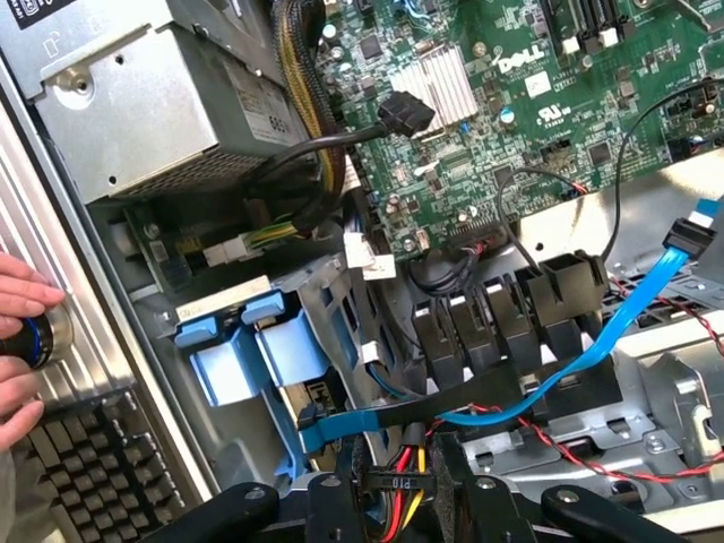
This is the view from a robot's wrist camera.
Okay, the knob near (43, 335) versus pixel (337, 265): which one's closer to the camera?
pixel (337, 265)
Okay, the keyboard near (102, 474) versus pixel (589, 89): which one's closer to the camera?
pixel (589, 89)
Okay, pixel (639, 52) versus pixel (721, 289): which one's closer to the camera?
pixel (721, 289)
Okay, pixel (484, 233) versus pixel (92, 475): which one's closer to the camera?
pixel (484, 233)
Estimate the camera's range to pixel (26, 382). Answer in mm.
348
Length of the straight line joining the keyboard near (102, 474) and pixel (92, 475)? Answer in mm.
11
